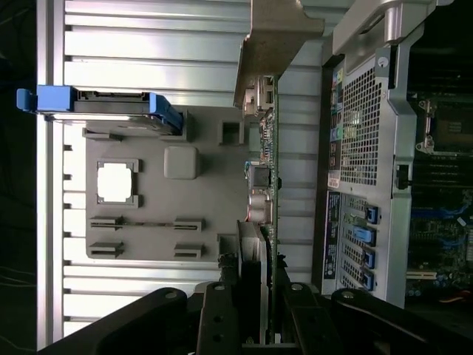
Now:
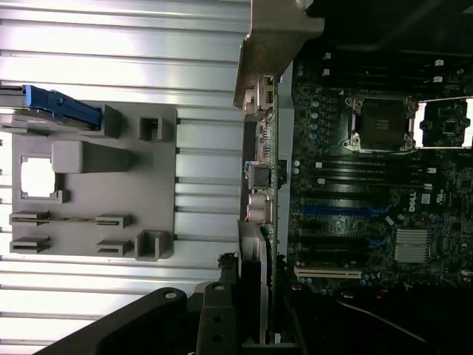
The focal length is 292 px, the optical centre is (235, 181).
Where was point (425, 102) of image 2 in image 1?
out of view
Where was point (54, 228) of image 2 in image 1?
[127, 233]
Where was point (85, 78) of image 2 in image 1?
[157, 82]
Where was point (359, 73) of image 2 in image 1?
[433, 76]
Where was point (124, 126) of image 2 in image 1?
[198, 130]
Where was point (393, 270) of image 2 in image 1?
[465, 270]
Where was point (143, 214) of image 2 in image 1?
[215, 218]
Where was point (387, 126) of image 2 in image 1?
[460, 128]
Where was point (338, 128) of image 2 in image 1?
hidden
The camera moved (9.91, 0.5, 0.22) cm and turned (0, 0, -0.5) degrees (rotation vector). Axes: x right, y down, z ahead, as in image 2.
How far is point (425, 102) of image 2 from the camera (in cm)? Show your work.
In image 1: out of view, so can't triangulate
Depth: about 36.5 cm
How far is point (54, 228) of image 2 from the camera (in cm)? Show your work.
In image 1: (127, 233)
Lens distortion: small
Without the rotation = (127, 233) rotated by (0, 0, 0.5) degrees = (127, 232)
Disparity in x = 127 - 54 = 73 px
Pixels from centre = 127 - 235 = -108 px
Depth = (focal length * move right - pixels from centre * move ahead) / disparity = (292 * 9.91 - (-108) * 0.22) / 73 = (2893.72 - (-23.76)) / 73 = 2917.48 / 73 = 40.0 cm
